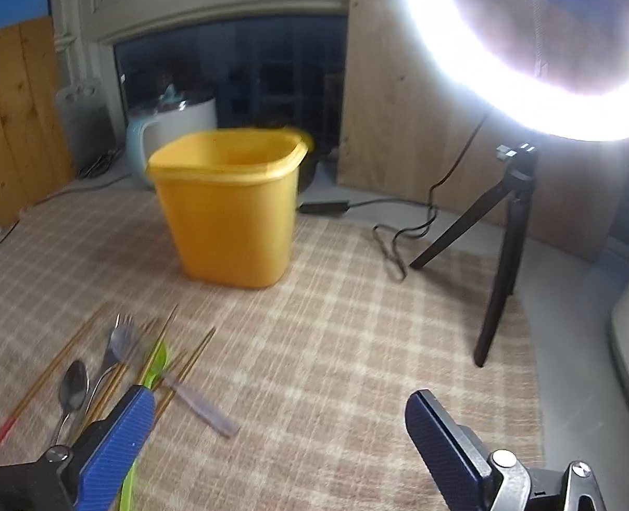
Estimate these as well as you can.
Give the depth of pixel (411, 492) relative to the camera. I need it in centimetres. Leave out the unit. 18.0
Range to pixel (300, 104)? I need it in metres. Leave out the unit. 0.612
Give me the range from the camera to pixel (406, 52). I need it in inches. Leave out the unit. 16.3
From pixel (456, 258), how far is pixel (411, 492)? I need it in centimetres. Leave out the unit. 30.7
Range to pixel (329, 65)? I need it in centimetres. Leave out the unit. 54.8
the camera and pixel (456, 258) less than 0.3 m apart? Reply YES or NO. NO.
